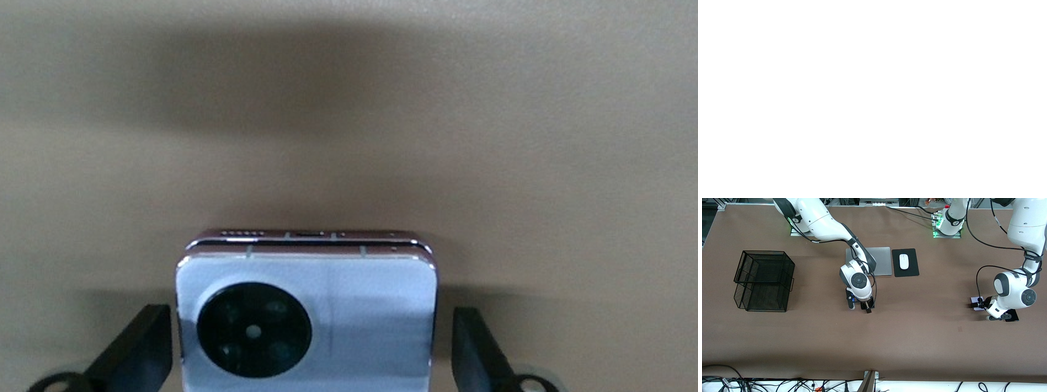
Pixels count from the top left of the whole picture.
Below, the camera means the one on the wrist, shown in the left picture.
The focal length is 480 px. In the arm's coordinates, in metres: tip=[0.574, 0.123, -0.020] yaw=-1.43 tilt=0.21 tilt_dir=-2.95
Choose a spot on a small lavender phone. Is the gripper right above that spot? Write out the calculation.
Small lavender phone: pixel (315, 316)
Going straight down, the gripper lands at: (313, 317)
Gap right in the image ~ 0.003 m
Gap up in the image ~ 0.020 m
Image right, in the arm's axes = (cos(yaw), sin(yaw)) = (cos(-1.43), sin(-1.43)) = (0.140, -0.990)
Image up, in the arm's axes = (-sin(yaw), cos(yaw)) = (0.990, 0.140)
Move = gap right * image right + gap up * image up = 0.003 * (0.140, -0.990) + 0.020 * (0.990, 0.140) = (0.020, 0.000) m
New position = tip + move = (0.574, 0.123) + (0.020, 0.000) = (0.594, 0.123) m
Length of the move = sqrt(0.020**2 + 0.000**2) = 0.02000 m
Lined up (within 0.02 m)? 0.02000 >= 0.02, so no
